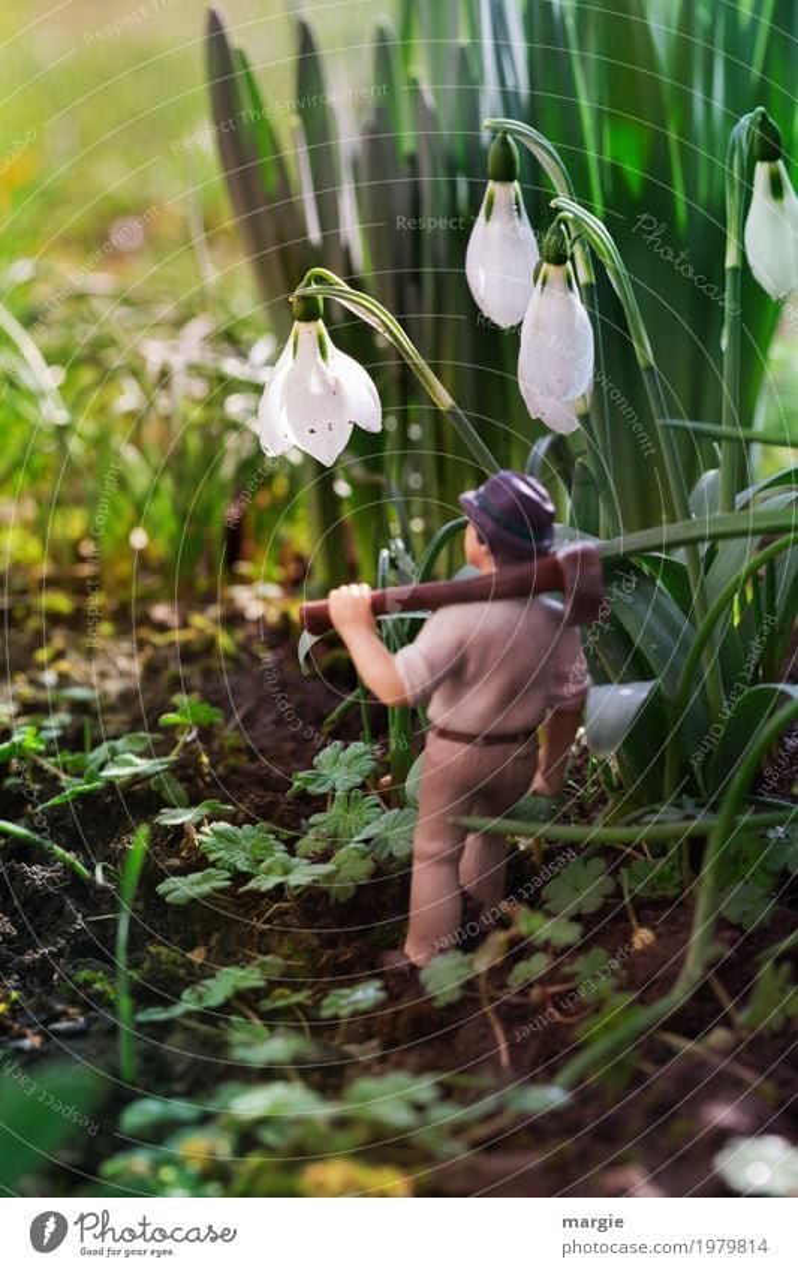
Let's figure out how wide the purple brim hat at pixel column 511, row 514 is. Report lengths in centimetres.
About 1.5 cm.
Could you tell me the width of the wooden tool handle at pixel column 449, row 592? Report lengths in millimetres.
About 4 mm.
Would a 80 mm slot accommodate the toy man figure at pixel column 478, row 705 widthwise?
Yep.
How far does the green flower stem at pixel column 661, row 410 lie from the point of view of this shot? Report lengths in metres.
About 0.341 m.
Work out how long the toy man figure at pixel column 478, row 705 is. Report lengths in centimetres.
About 8.2 cm.
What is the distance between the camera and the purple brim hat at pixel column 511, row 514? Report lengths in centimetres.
About 31.7 cm.
